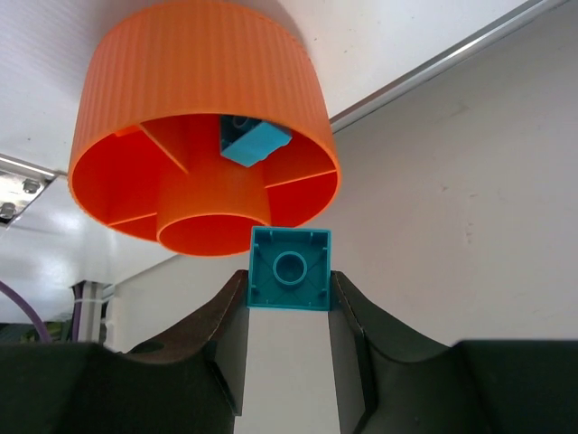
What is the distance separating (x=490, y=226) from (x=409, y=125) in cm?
11.7

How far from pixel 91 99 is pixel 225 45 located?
0.219 ft

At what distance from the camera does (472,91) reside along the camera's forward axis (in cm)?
29.5

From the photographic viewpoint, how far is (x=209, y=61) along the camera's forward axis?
0.508ft

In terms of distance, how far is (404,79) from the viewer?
0.946ft

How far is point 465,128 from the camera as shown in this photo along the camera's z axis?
0.963 ft

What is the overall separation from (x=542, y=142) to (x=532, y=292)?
0.359 ft

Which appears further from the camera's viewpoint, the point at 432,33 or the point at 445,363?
the point at 432,33

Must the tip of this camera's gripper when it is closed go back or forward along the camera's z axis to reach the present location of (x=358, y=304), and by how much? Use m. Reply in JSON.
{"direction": "back", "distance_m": 0.049}

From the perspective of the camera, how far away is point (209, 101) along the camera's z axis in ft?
0.472

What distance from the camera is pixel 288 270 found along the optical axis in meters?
0.145

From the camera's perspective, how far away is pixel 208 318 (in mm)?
90

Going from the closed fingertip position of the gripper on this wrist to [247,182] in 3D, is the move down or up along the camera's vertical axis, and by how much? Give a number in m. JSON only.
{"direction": "up", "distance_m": 0.042}

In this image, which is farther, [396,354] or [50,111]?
[50,111]

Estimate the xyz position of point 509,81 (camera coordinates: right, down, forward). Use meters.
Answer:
(0.170, -0.111, 0.279)

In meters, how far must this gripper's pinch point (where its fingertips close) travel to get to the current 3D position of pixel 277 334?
0.241

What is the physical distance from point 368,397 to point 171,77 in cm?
14.1

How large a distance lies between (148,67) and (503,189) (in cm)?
25.2

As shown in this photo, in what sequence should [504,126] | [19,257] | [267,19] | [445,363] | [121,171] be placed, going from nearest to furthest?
[445,363] → [267,19] → [121,171] → [504,126] → [19,257]

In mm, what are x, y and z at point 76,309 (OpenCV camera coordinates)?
(-340, 137, 546)

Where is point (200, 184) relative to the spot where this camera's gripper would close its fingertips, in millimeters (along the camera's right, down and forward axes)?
(-45, -40, 28)

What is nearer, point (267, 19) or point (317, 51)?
point (267, 19)

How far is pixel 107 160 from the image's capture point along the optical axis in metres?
0.214

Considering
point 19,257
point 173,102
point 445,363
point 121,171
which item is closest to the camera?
point 445,363

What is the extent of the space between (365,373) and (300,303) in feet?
0.222

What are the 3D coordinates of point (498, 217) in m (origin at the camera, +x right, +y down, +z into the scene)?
(0.152, -0.003, 0.264)

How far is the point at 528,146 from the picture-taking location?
0.860 ft
